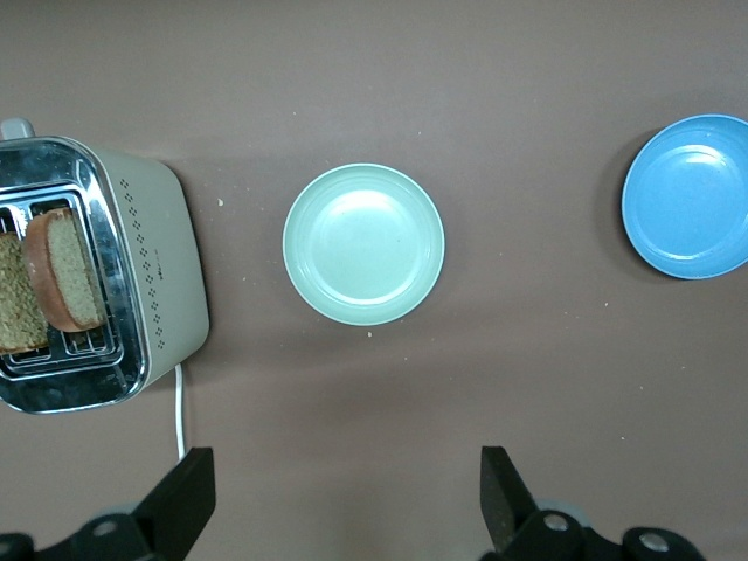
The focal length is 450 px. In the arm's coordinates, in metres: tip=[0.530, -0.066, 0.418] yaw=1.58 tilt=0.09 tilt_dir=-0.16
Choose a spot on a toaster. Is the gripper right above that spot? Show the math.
Toaster: at (125, 199)
Spot straight below the gripper: (374, 276)
Offset right in the image ≈ -0.227 m
Offset up in the image ≈ 0.100 m
Image right, in the arm's axes = (cos(yaw), sin(yaw)) = (cos(1.58), sin(1.58)) = (-0.009, 1.000)
Image up, in the arm's axes = (-sin(yaw), cos(yaw)) = (-1.000, -0.009)
Move = offset right * image right + offset up * image up = -0.227 * (-0.009, 1.000) + 0.100 * (-1.000, -0.009) = (-0.098, -0.228) m
Goal = tip + move = (0.530, -0.066) + (-0.098, -0.228) = (0.432, -0.294) m
Distance to move = sqrt((-0.098)^2 + (-0.228)^2) = 0.248 m
Lined up (within 0.02 m)? 0.248 >= 0.02, so no
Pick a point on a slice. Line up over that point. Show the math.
Slice: at (59, 263)
Spot straight below the gripper: (374, 276)
Offset right in the image ≈ -0.252 m
Offset up in the image ≈ 0.048 m
Image right, in the arm's axes = (cos(yaw), sin(yaw)) = (cos(1.58), sin(1.58)) = (-0.009, 1.000)
Image up, in the arm's axes = (-sin(yaw), cos(yaw)) = (-1.000, -0.009)
Move = offset right * image right + offset up * image up = -0.252 * (-0.009, 1.000) + 0.048 * (-1.000, -0.009) = (-0.046, -0.252) m
Goal = tip + move = (0.530, -0.066) + (-0.046, -0.252) = (0.484, -0.318) m
Distance to move = sqrt((-0.046)^2 + (-0.252)^2) = 0.256 m
Lined up before moving (within 0.02 m)? 0.256 >= 0.02, so no
